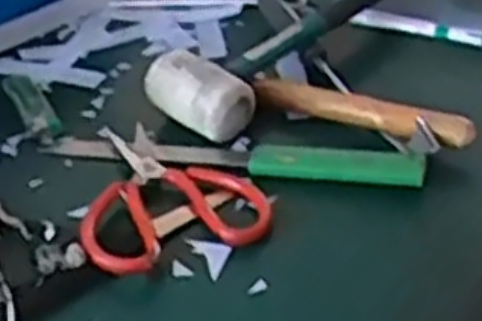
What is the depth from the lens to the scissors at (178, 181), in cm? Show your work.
Edge pixels: (105, 188), (257, 241)
True size across the view ≈ 10.6 cm
Size in the image = sqrt((257 - 105)^2 + (241 - 188)^2) = 161 px
Focal length ≈ 1000 px
Depth = focal length * true size / size in the image = 1000 * 10.6 / 161 = 65.8 cm
